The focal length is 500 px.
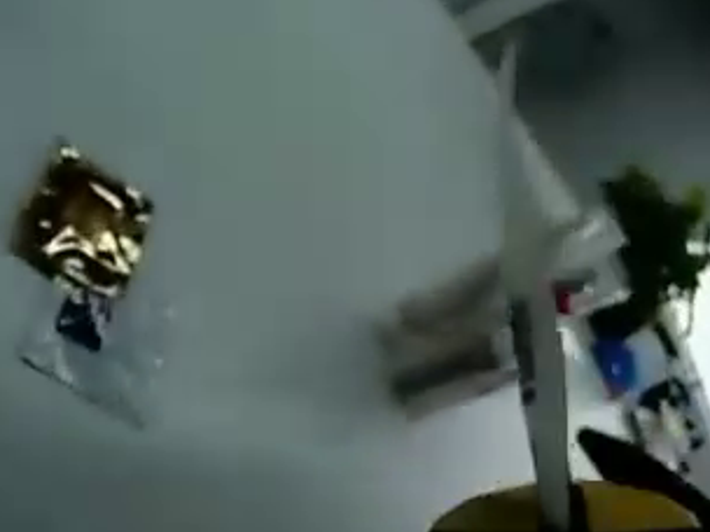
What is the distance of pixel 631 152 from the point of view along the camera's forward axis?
93.86 inches

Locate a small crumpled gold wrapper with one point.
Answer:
[80,222]

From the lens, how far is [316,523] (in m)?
0.240

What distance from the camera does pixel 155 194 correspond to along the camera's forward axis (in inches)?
9.99

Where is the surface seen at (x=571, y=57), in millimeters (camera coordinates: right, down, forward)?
(1311, -1387, 2804)

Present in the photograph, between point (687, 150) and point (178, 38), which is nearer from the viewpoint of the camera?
point (178, 38)

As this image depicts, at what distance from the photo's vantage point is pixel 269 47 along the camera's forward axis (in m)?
0.396

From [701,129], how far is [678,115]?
0.168 m

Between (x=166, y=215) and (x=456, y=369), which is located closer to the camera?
(x=166, y=215)

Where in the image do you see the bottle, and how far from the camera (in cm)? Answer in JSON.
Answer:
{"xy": [454, 351], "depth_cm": 32.1}

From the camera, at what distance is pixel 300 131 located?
0.394 meters

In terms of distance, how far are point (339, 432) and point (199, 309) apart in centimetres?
11.0

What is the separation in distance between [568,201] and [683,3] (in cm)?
224.6

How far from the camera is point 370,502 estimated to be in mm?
277

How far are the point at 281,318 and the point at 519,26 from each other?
3483 millimetres

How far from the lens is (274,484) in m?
0.235

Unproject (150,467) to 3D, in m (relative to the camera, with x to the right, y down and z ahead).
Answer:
(-0.095, 0.081, 0.189)

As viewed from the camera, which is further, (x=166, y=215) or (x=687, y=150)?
(x=687, y=150)

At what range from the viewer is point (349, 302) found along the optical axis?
356mm
